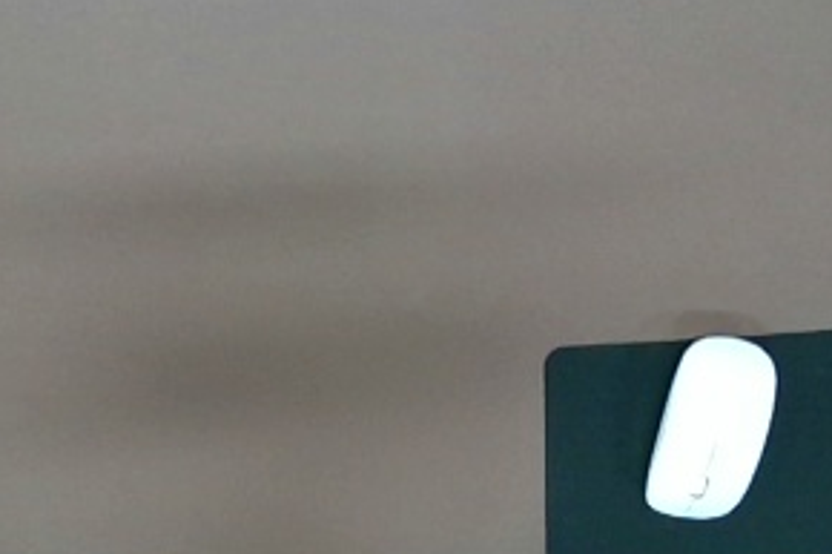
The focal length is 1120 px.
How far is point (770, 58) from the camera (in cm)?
58.0
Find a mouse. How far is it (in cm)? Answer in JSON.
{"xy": [721, 403], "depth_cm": 62.1}
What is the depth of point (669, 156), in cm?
59.5
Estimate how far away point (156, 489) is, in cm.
65.0
